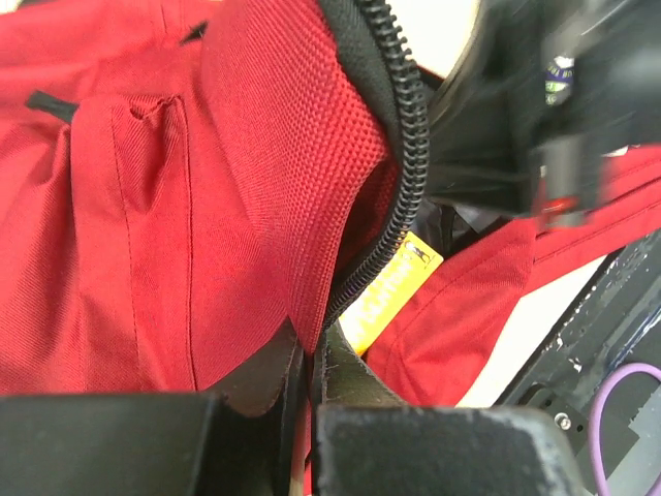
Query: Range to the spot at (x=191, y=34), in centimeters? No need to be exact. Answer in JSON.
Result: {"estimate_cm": 25}
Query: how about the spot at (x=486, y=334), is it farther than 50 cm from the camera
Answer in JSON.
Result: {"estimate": false}
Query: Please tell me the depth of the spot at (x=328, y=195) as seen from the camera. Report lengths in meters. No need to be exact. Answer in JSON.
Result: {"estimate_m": 0.10}
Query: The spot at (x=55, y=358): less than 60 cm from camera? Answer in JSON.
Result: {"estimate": true}
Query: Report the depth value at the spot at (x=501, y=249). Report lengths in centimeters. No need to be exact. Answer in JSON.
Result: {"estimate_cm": 29}
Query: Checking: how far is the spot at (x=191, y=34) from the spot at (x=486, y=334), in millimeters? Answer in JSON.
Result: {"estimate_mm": 288}
